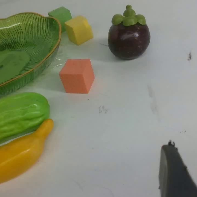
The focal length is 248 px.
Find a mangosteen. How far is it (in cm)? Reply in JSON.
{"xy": [129, 38], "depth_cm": 35.3}
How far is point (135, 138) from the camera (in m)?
0.276
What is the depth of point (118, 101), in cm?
32.5
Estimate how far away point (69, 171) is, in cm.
26.3
